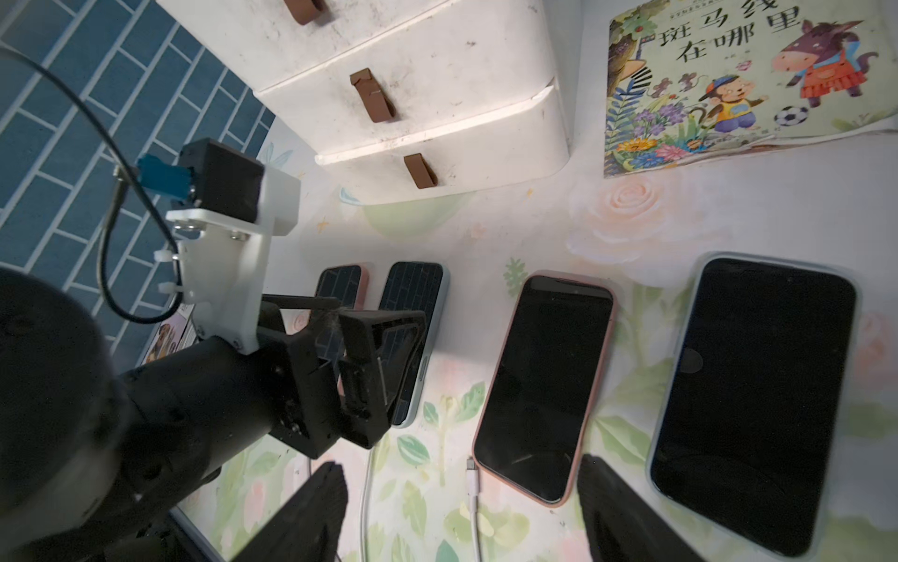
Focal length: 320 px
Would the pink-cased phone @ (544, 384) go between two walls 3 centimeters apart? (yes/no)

no

